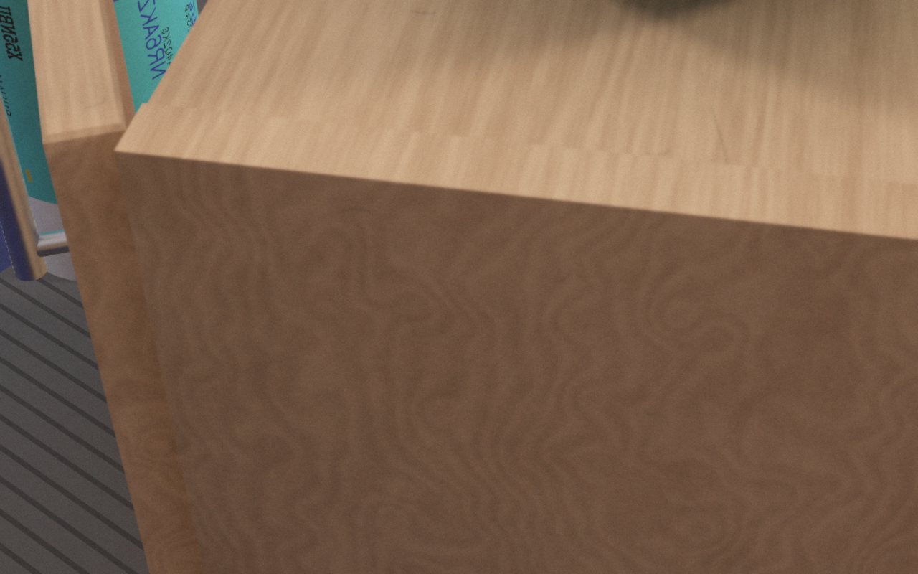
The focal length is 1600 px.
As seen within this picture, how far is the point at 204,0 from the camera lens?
2305 mm

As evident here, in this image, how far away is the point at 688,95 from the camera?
27.2 centimetres

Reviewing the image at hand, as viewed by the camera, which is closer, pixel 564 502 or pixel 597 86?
pixel 597 86

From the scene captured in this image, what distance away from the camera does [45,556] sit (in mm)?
540

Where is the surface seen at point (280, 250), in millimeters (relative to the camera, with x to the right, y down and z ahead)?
(-30, -6, 271)

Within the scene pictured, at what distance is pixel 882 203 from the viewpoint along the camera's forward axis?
0.816 ft

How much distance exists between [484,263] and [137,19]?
34.2 cm

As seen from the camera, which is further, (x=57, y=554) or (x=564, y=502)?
(x=57, y=554)

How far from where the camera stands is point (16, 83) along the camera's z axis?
1.901 feet

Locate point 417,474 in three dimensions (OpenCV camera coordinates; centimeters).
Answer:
(-0.8, 3.6, 30.3)

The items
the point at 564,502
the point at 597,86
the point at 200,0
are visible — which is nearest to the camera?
the point at 597,86

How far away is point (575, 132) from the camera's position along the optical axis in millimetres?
265

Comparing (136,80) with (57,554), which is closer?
(57,554)

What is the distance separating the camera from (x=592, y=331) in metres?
0.269

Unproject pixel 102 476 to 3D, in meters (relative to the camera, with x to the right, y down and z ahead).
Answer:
(-0.126, 0.067, 0.566)

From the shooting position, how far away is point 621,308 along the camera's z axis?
0.866ft

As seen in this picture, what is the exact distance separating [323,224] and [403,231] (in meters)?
0.014

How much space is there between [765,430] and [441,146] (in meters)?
0.075

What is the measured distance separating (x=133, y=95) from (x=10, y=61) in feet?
0.148

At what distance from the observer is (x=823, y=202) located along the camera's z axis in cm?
24.9

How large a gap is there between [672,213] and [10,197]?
0.319 m

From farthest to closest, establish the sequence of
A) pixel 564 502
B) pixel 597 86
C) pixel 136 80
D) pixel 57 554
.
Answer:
pixel 136 80 → pixel 57 554 → pixel 564 502 → pixel 597 86

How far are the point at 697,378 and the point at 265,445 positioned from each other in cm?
8.6
